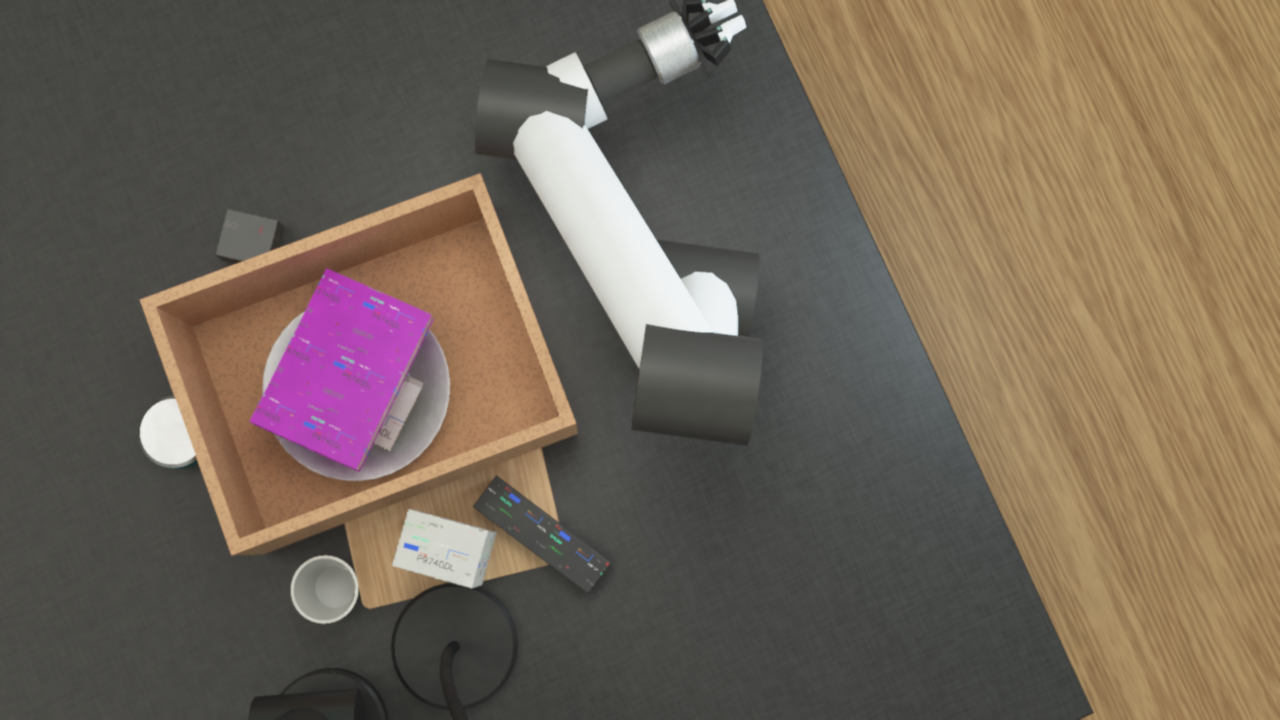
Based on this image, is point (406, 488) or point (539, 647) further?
point (539, 647)

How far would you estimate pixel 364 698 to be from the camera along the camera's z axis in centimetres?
191.6

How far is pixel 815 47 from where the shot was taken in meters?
2.989

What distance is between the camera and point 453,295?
78.88 inches

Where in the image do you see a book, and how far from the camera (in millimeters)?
(342, 370), 1874 millimeters

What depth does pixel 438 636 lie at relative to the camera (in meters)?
1.940

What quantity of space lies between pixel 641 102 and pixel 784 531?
55.3cm

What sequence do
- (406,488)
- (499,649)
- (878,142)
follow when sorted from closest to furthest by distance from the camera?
(406,488) → (499,649) → (878,142)

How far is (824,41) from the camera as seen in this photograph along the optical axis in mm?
2991

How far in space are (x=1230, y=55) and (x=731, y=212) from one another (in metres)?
1.422

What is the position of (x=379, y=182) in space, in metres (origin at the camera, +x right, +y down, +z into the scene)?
(-0.318, -0.216, 2.020)

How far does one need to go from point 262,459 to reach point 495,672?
0.376 metres

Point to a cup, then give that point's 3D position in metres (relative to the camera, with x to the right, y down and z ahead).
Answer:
[324,589], at (-0.373, 0.271, 1.957)

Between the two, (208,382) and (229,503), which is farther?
(208,382)

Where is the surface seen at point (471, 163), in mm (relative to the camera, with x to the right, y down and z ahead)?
(-206, -240, 2025)

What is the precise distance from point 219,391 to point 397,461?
0.764 feet

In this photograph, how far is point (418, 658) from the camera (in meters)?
1.937

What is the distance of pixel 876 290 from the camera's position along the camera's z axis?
6.628ft

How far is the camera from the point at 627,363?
2003mm
